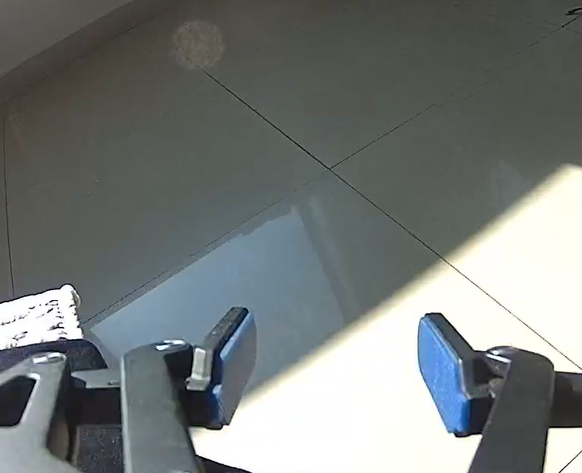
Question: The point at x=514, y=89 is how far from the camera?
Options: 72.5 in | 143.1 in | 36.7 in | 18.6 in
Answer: 36.7 in

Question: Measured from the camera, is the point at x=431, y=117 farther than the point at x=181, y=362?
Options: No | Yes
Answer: Yes

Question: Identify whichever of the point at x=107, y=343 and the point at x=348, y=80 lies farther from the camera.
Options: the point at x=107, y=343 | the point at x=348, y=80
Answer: the point at x=348, y=80

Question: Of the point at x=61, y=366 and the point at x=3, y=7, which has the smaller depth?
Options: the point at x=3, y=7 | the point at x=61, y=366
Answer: the point at x=61, y=366

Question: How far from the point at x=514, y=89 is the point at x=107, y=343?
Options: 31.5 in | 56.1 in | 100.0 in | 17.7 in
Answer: 31.5 in

